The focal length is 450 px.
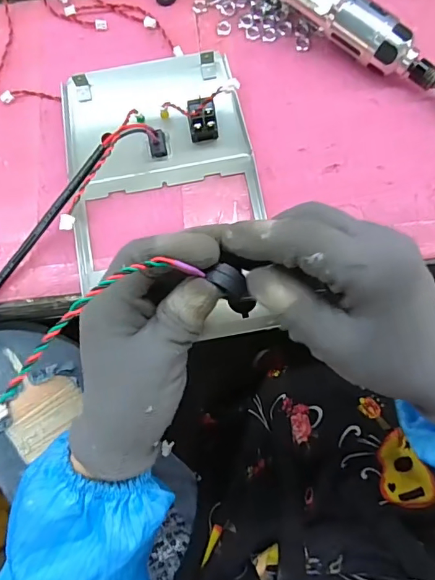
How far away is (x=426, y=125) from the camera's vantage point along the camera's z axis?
37.0cm

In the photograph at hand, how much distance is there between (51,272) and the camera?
35.5 centimetres

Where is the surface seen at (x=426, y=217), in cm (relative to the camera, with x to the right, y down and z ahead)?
(16.5, -5.8, 35.7)

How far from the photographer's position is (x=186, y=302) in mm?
237

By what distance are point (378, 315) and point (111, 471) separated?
0.548 feet

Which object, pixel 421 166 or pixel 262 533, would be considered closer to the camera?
pixel 421 166

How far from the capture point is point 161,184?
0.365 meters

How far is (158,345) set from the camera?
0.238 metres

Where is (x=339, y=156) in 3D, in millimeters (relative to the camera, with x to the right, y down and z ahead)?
(100, -110, 367)

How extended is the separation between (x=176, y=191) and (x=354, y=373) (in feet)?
0.687

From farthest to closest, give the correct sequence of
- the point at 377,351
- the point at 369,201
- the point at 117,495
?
the point at 369,201, the point at 117,495, the point at 377,351

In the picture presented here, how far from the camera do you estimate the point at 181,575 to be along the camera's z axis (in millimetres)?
404

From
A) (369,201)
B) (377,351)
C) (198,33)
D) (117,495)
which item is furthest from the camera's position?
(198,33)

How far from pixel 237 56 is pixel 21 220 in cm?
23.5

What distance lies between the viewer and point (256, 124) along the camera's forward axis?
1.247 ft

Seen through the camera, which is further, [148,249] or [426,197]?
[426,197]

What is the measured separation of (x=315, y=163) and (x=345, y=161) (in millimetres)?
24

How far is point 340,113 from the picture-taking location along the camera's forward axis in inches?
14.87

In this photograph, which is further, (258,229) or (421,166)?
(421,166)

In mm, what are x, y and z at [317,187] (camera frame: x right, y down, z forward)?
(80, -83, 361)

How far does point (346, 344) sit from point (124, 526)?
0.549 ft

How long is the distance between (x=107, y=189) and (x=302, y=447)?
0.348 meters

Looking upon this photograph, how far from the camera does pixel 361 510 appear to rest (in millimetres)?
427
